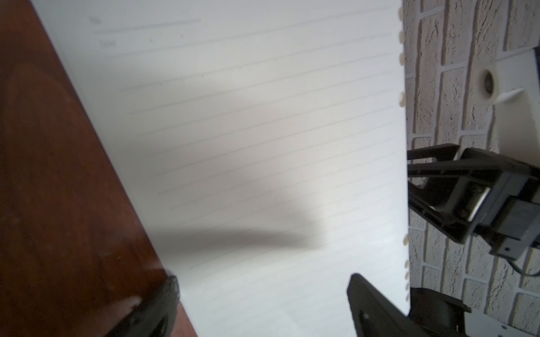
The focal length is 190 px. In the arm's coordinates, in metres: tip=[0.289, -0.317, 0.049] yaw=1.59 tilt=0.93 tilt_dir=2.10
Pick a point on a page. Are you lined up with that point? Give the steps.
Page: pixel (240, 98)
Where the gripper would land if lowered vertically: (246, 267)
Error right in the image ≈ -0.013 m
Error up in the image ≈ 0.080 m
Image right, in the arm's axes = (cos(yaw), sin(yaw)) = (cos(1.59), sin(1.59)) = (-0.019, 1.000)
Image up, in the arm's axes = (-sin(yaw), cos(yaw)) = (-1.000, -0.019)
Move = error right * image right + error up * image up = -0.013 * (-0.019, 1.000) + 0.080 * (-1.000, -0.019) = (-0.080, -0.015) m
Goal = tip + move = (0.289, -0.317) + (-0.080, -0.015) = (0.209, -0.332) m
Distance to move = sqrt((-0.080)^2 + (-0.015)^2) = 0.081 m
Lined up (within 0.02 m)? 0.081 >= 0.02, so no
